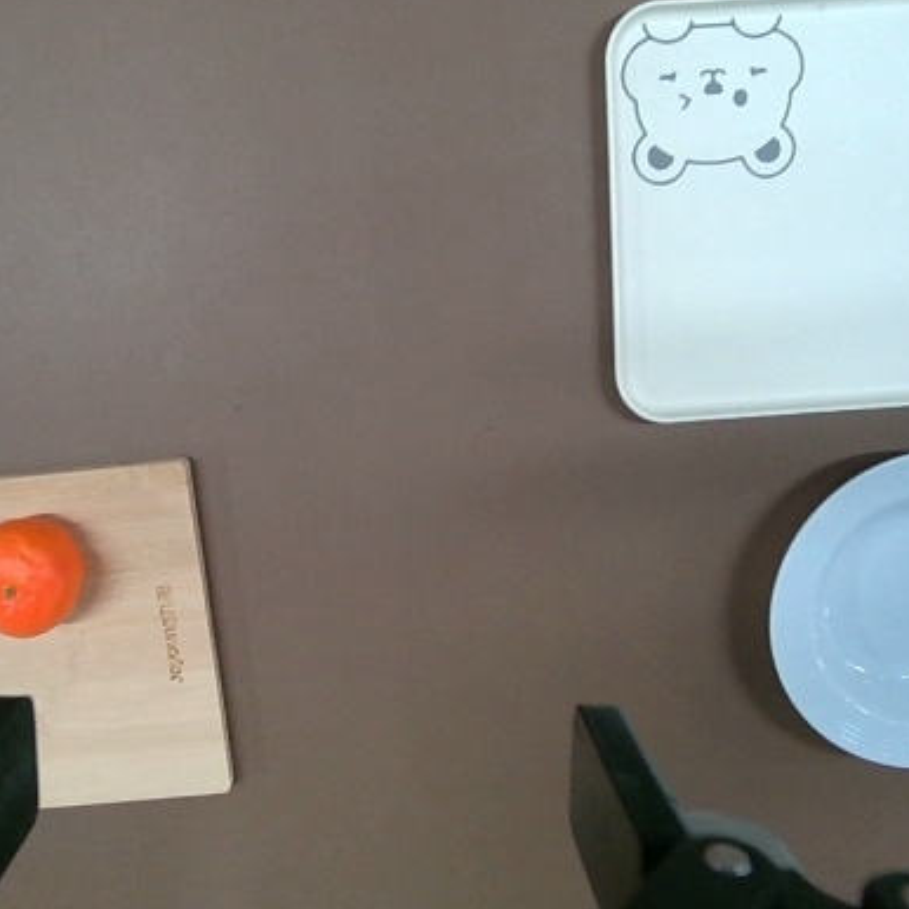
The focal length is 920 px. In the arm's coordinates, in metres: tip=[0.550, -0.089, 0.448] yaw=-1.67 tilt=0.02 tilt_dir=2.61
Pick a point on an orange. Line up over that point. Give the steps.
Orange: at (22, 566)
Going straight down, the gripper lands at: (354, 431)
Gap right in the image ≈ -0.203 m
Gap up in the image ≈ -0.071 m
Image right, in the arm's axes = (cos(yaw), sin(yaw)) = (cos(-1.67), sin(-1.67)) = (-0.099, -0.995)
Image up, in the arm's axes = (-sin(yaw), cos(yaw)) = (0.995, -0.099)
Move = gap right × image right + gap up × image up = -0.203 × (-0.099, -0.995) + (-0.071) × (0.995, -0.099) = (-0.051, 0.209) m
New position = tip + move = (0.550, -0.089) + (-0.051, 0.209) = (0.499, 0.120) m
Length of the move = √((-0.051)² + 0.209²) = 0.215 m
Lined up before the move (within 0.02 m)? 0.215 ≥ 0.02, so no
